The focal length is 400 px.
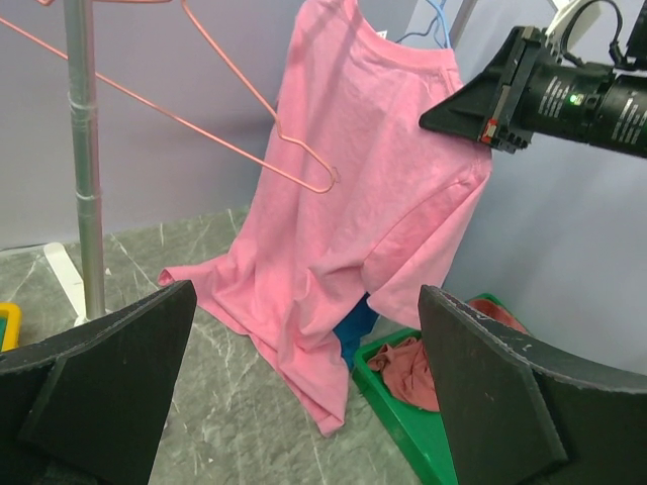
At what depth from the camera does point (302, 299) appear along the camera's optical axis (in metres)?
0.575

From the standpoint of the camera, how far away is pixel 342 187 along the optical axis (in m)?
0.526

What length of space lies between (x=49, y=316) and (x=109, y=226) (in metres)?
0.206

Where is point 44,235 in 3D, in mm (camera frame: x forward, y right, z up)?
(675, -478, 16)

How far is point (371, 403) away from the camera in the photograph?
0.606 metres

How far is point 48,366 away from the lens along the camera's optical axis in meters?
0.071

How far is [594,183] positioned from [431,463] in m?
0.505

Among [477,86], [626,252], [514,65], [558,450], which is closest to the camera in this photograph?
[558,450]

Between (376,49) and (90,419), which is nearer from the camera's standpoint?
(90,419)

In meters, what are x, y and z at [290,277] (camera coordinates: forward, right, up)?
(0.655, -0.052, -0.053)

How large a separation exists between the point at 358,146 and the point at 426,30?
18.33 inches

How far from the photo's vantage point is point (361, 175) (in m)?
0.486

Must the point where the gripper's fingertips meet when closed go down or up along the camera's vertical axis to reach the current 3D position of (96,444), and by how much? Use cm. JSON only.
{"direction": "down", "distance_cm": 2.6}

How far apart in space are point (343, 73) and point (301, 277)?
0.284m

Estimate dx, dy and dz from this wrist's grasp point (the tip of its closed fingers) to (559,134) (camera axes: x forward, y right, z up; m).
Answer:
(0.175, 0.202, 0.109)

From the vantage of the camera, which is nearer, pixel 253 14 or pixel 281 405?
pixel 281 405

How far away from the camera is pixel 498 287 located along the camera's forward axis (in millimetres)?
809

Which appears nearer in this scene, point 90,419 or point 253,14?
point 90,419

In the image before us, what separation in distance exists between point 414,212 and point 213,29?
17.58 inches

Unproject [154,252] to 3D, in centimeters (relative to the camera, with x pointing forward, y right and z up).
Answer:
(72.0, -30.7, -1.3)

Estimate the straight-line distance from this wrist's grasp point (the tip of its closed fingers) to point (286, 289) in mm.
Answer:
517

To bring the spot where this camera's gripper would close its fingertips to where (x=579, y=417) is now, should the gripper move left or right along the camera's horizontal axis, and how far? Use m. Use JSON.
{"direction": "right", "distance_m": 0.043}

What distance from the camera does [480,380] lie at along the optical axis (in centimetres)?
9.2

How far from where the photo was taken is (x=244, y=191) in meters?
0.873

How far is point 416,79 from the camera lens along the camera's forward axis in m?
0.423

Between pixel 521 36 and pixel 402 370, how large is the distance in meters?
0.504

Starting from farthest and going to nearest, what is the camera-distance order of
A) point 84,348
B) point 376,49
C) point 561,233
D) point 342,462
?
point 561,233, point 342,462, point 376,49, point 84,348
